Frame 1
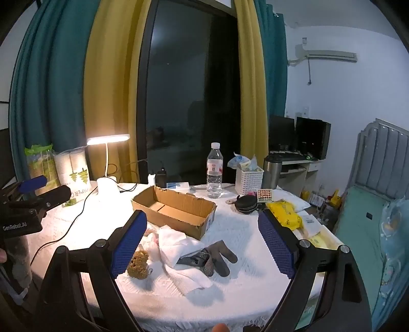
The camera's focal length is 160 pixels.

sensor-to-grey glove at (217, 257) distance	12.9in.
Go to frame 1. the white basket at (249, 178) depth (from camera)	24.9in.
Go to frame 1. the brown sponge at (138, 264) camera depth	11.0in.
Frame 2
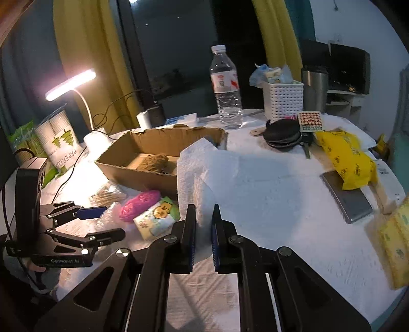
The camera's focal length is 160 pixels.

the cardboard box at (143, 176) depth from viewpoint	8.9in.
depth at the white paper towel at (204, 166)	5.2in.
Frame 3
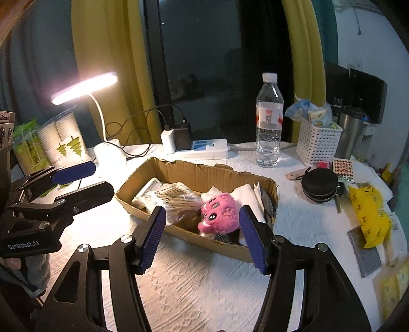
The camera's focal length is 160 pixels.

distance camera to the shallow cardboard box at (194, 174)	12.1in.
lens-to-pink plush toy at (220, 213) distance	7.5in.
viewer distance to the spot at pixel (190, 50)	25.2in.
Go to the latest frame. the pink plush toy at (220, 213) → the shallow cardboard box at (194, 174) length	5.2in.
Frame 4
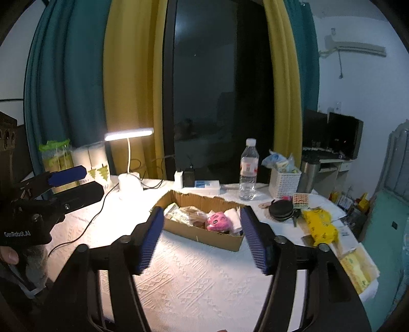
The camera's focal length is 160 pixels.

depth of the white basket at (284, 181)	20.7in.
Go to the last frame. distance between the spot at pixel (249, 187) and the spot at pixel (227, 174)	27.1in.
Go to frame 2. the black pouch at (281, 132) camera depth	10.9in.
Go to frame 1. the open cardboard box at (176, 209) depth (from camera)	21.8in.
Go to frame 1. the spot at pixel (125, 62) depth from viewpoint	25.2in.
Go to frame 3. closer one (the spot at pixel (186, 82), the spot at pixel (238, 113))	The spot at pixel (186, 82).
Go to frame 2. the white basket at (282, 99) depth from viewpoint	13.3in.
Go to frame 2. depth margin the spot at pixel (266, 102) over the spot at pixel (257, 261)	13.7in.
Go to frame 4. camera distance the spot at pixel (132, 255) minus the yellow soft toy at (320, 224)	-10.5in.
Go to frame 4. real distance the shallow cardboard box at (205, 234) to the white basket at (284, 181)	14.1in.
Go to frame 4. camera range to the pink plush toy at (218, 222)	14.1in.
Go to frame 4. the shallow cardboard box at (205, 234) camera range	13.9in.
